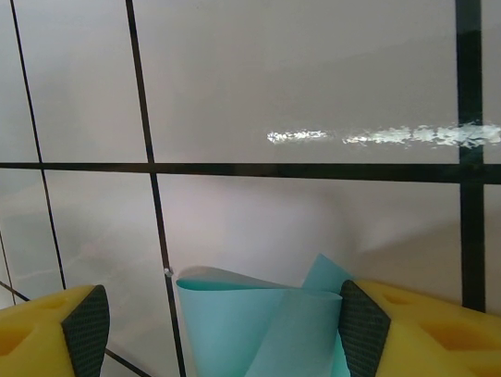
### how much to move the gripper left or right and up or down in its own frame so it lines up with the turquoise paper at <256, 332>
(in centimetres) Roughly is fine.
right 1 cm, down 3 cm

